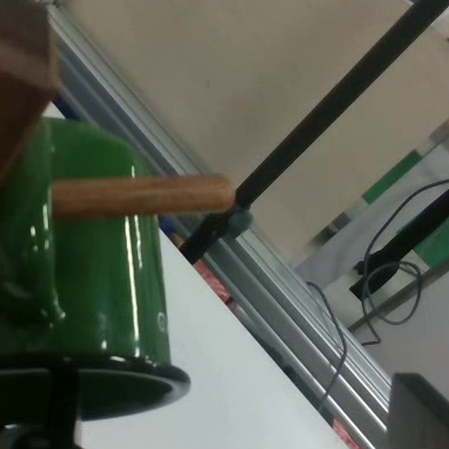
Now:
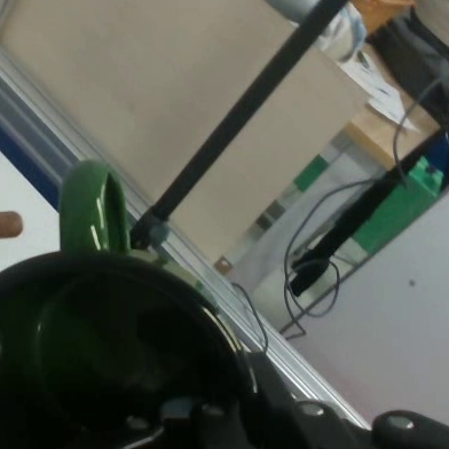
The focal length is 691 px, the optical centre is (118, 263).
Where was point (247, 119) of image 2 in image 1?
[354, 98]
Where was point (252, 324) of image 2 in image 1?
[329, 329]
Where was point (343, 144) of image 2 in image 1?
[441, 136]
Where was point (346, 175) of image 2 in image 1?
[440, 170]
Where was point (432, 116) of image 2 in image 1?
out of view
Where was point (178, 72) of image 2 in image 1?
[264, 47]
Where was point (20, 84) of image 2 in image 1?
[86, 54]
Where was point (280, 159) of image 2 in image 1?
[375, 148]
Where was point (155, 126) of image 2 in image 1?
[233, 106]
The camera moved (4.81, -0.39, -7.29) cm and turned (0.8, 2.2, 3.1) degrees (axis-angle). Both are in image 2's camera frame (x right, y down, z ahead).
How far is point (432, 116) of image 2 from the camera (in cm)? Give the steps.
Match in image 1: out of view, so can't triangulate
Depth by eye ≈ 120.9 cm
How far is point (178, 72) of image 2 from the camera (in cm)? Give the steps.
Match in image 1: (264, 47)
Lens distortion: small
Without the rotation = (264, 47) rotated by (-0.8, -2.2, -3.1) degrees = (224, 52)
Shift in x = 224 - 178 = 46 px
Pixels from centre = 224 - 118 = 106 px
Depth = (focal length · move right - pixels from centre · move ahead) / shift = (691 · 4.81 - 106 · (-7.29)) / 46 = (3323.71 - (-772.74)) / 46 = 4096.45 / 46 = 89.1 cm
